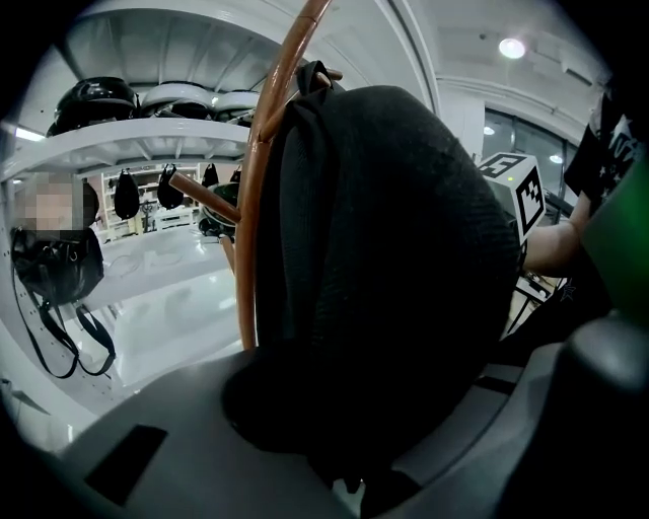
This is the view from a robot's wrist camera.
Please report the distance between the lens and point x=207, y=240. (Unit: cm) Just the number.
55.9

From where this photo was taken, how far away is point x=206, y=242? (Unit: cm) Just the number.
55.1

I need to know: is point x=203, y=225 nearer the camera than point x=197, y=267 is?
No

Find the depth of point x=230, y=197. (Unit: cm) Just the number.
56.1

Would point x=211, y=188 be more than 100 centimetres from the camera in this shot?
No

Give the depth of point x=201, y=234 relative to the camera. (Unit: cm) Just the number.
58.7

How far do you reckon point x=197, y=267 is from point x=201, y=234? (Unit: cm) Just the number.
24.7

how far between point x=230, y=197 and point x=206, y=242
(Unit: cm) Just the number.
21.9

